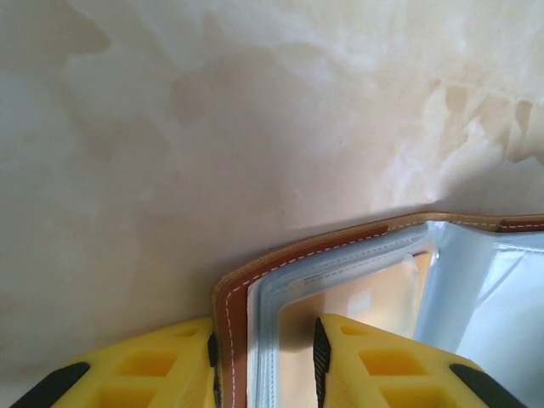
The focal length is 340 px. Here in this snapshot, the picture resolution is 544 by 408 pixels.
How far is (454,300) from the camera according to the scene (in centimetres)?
11.3

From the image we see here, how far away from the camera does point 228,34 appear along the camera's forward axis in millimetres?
61

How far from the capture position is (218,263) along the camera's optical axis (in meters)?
0.082

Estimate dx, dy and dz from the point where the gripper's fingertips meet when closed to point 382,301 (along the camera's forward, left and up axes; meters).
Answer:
(0.008, -0.035, 0.005)

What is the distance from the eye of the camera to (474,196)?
120 millimetres

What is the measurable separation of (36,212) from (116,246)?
1.6 cm

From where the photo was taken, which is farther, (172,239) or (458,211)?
(458,211)

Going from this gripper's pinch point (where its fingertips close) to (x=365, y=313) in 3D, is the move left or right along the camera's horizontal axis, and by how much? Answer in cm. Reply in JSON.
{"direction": "right", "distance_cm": 2.9}

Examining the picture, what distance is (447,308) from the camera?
0.115m

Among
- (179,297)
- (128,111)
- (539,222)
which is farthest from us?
(539,222)

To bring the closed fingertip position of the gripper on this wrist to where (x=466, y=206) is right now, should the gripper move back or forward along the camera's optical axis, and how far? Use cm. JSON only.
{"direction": "forward", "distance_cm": 2.7}

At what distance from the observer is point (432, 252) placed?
109mm

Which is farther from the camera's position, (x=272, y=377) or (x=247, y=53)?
(x=272, y=377)

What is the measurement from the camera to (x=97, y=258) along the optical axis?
2.69 inches

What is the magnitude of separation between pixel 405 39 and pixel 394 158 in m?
0.030

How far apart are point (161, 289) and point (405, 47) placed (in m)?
0.082

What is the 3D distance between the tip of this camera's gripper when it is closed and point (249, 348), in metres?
0.009

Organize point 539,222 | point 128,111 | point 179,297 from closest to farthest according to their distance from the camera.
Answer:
point 128,111 < point 179,297 < point 539,222

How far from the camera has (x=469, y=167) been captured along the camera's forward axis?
0.366ft

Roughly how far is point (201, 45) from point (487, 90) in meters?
0.088

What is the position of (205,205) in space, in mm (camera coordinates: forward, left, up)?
(74, 14, 0)

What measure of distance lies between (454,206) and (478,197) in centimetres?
1.3

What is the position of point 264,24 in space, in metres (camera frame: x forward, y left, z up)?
(0.064, 0.000, 0.035)

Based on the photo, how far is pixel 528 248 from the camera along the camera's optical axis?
106 millimetres

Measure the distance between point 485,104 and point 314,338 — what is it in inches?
3.45

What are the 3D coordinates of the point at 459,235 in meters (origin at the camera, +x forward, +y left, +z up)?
(0.107, -0.062, -0.009)
